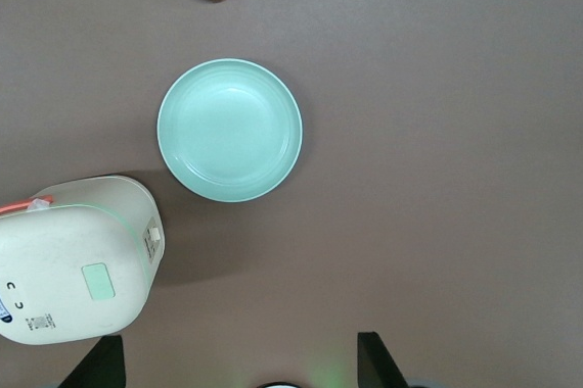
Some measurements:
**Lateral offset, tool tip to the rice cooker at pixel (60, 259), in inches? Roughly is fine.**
Relative to the jaws, the side-to-side position of the rice cooker at pixel (60, 259) is 8 inches left.

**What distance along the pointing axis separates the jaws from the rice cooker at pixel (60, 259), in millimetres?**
The rice cooker at pixel (60, 259) lies ahead of the gripper tips, along the gripper axis, by 259 millimetres.

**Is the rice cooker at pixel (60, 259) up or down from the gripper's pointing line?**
For pointing at the rice cooker at pixel (60, 259), the required vertical shift in the gripper's own frame is down.

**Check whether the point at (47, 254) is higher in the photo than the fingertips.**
Yes.

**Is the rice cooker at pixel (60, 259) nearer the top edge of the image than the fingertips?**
Yes.

